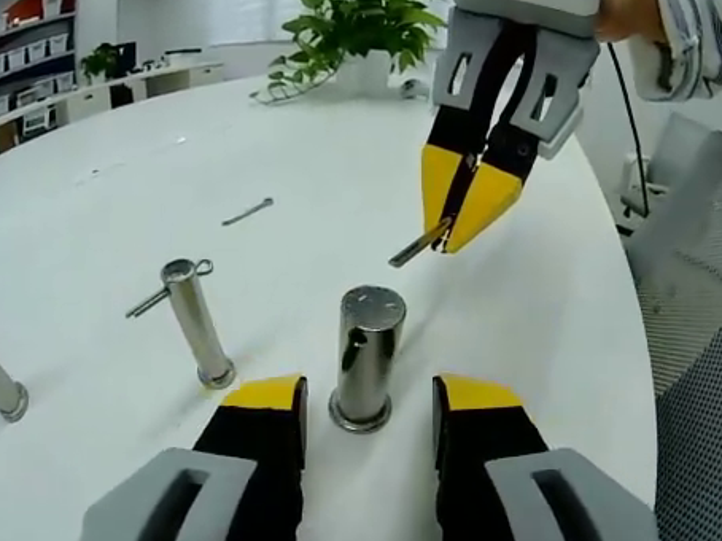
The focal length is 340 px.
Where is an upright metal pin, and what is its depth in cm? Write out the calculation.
Location: (368, 357)
Edges: (339, 355), (391, 362)
Apparent span = √((391 - 339)² + (362 - 355)²) = 52 px
Physical span ≈ 1.6 cm
Depth = focal length × physical span / apparent span = 340 × 1.6 / 52 = 10.5 cm
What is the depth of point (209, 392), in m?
0.128
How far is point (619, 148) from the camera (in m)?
1.826
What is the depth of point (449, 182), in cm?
15.2
